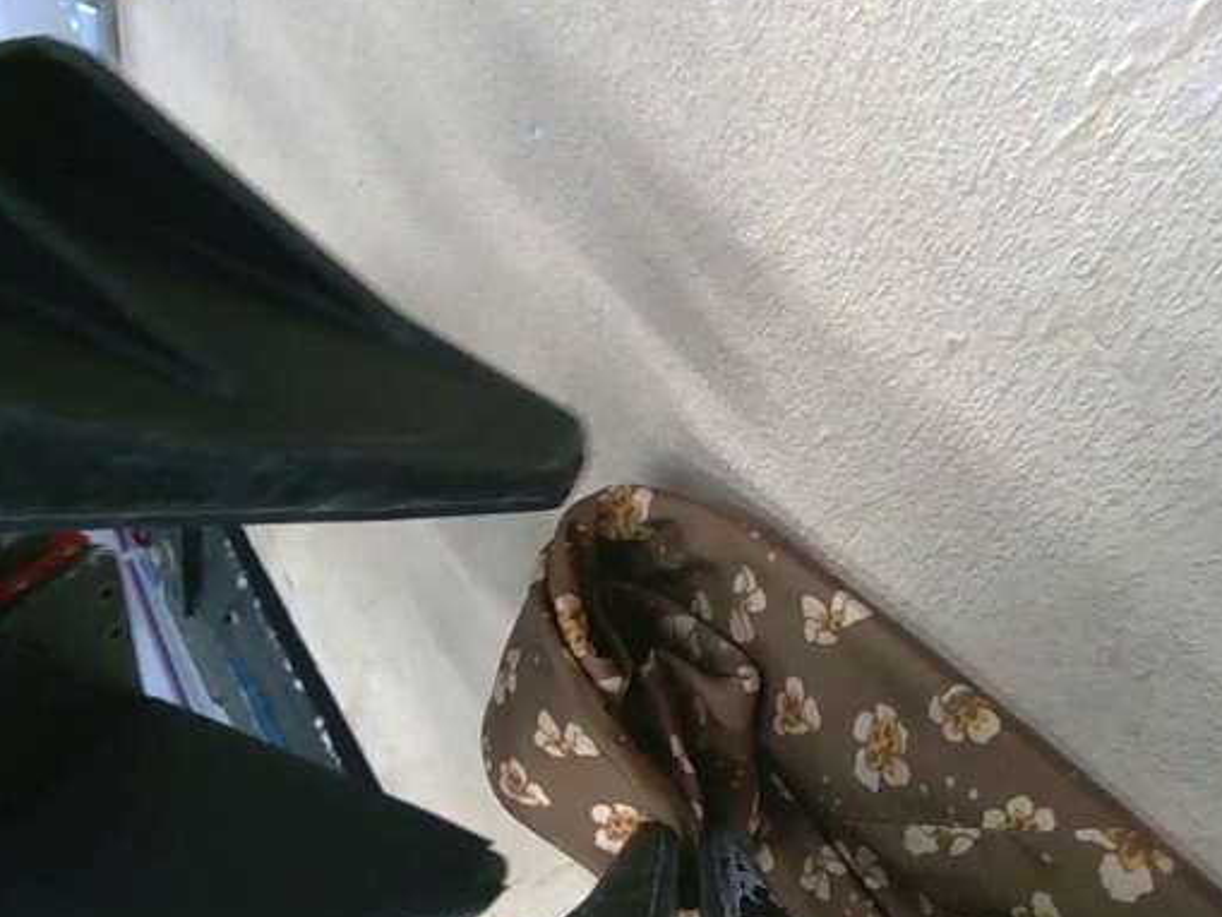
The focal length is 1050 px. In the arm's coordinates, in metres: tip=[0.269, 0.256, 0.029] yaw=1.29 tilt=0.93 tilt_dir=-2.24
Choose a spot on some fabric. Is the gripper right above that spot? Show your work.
Fabric: at (714, 694)
Spot straight below the gripper: (745, 804)
Error right in the picture ≈ -0.008 m
Error up in the picture ≈ 0.016 m
Picture right, in the arm's axes = (cos(yaw), sin(yaw)) = (cos(1.29), sin(1.29)) = (0.277, 0.961)
Picture up, in the arm's axes = (-sin(yaw), cos(yaw)) = (-0.961, 0.277)
Move = error right × picture right + error up × picture up = -0.008 × (0.277, 0.961) + 0.016 × (-0.961, 0.277) = (-0.018, -0.003) m
New position = tip + move = (0.269, 0.256) + (-0.018, -0.003) = (0.251, 0.253) m
Distance to move = √((-0.018)² + (-0.003)²) = 0.018 m
Lined up (within 0.02 m)? 0.018 < 0.02, so yes
